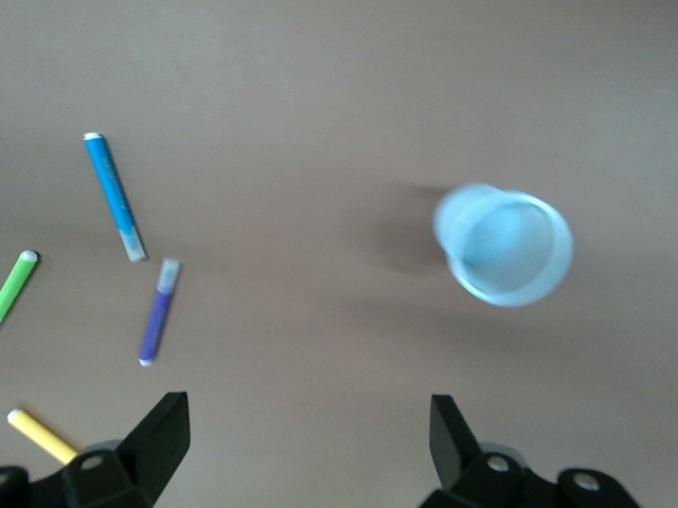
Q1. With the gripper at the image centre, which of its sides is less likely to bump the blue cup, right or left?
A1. left

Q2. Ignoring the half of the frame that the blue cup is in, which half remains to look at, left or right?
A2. left

